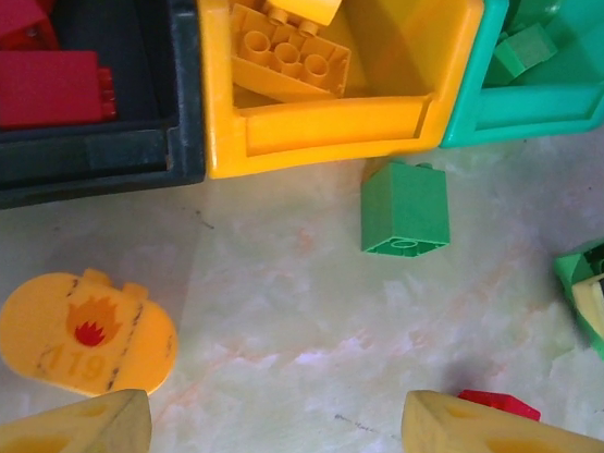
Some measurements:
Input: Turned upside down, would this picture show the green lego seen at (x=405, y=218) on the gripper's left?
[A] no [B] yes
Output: B
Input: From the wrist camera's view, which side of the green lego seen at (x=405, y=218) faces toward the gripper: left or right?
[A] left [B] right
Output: A
